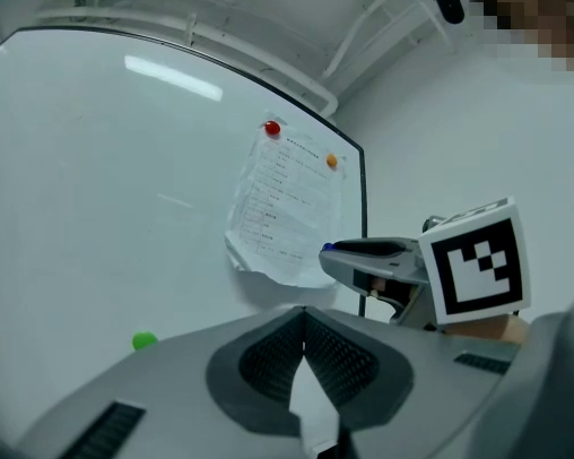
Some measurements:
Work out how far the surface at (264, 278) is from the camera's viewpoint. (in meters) About 0.233 m
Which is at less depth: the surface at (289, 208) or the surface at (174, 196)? The surface at (174, 196)
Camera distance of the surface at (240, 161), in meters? About 0.245 m
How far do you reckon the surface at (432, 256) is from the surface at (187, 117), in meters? About 0.334 m
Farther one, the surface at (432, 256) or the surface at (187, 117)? The surface at (187, 117)
